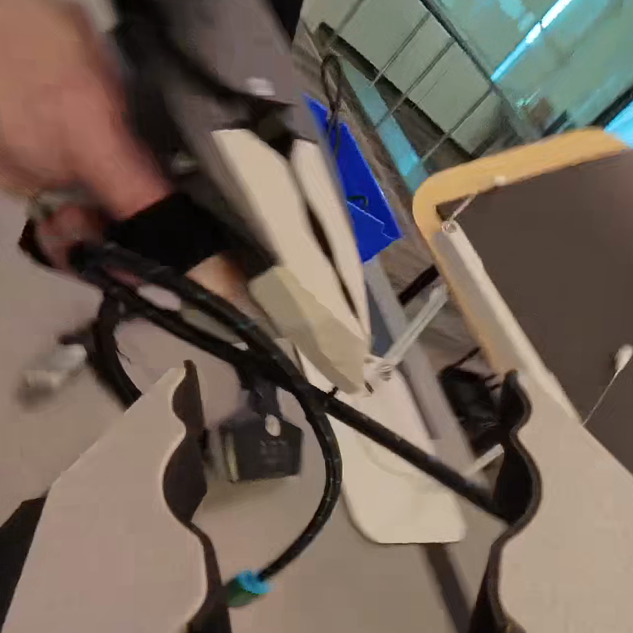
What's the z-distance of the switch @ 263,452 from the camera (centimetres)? Maybe 36.3 cm.
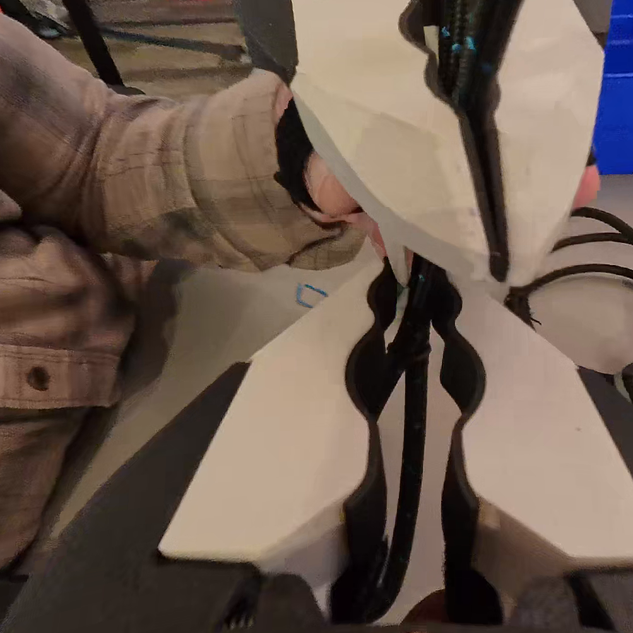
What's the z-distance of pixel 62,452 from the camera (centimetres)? Maybe 33.1 cm.
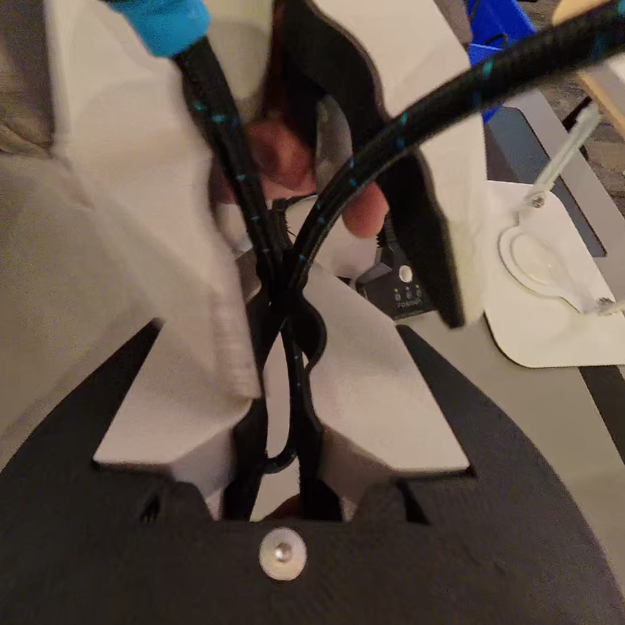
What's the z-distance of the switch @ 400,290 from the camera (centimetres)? Maybe 32.7 cm.
